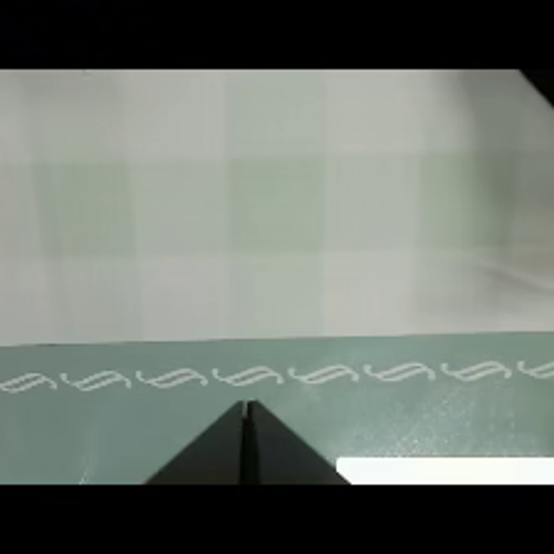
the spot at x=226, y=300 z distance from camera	264 millimeters.
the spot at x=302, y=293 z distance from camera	263 millimeters.
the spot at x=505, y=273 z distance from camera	263 millimeters.
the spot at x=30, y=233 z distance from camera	253 millimeters.
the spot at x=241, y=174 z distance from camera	244 millimeters.
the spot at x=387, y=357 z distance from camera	278 millimeters.
